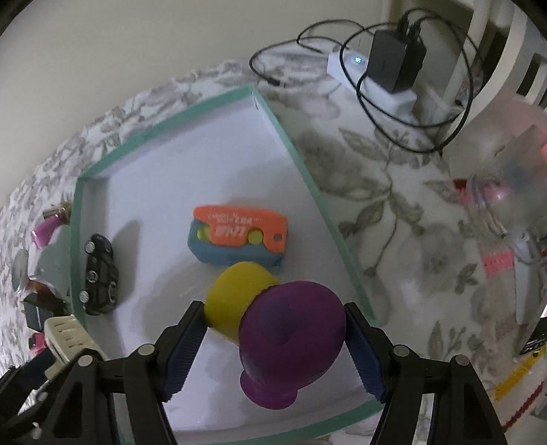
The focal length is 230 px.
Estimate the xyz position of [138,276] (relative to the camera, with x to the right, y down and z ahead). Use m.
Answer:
(-0.118, 0.044, 0.169)

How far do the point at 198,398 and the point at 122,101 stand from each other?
44.2 centimetres

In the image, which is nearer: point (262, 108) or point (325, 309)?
point (325, 309)

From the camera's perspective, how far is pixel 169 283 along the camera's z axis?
6.47 inches

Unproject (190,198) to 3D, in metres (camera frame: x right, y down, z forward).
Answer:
(-0.073, -0.022, 0.192)

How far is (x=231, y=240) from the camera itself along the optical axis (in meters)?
0.148

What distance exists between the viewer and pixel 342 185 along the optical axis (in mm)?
183

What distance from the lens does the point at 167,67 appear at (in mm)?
303

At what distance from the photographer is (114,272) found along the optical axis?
0.163m

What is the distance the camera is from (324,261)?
0.159 metres

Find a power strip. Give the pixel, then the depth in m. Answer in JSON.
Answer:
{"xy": [400, 102], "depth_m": 0.188}

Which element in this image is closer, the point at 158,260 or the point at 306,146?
the point at 158,260

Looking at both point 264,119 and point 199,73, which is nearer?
point 264,119

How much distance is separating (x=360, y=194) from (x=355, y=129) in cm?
7.6

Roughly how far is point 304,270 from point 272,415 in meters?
0.111

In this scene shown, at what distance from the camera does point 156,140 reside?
8.48 inches

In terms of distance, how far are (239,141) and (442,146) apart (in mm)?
188

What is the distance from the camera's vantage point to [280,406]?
0.295 ft
